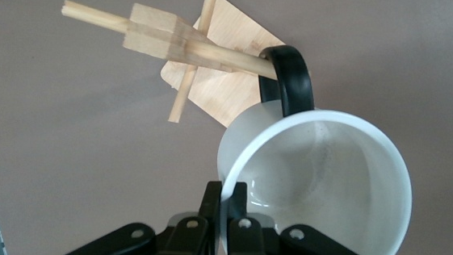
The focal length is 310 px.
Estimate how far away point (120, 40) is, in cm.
51.8
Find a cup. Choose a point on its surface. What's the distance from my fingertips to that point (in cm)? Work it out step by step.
Where the fingertips would meet: pixel (226, 210), depth ≈ 16.4 cm
Cup: pixel (322, 169), depth ≈ 22.5 cm
Forward = object depth − fingertip depth = 22.5 − 16.4 = 6.1 cm
Right of the fingertips ≈ 6.6 cm
Down from the fingertips ≈ -0.6 cm
Total distance = √(forward² + right² + down²) = √(6.1² + 6.6² + (-0.6)²) = 9.0 cm
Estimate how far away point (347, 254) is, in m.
0.099
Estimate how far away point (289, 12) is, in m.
0.498
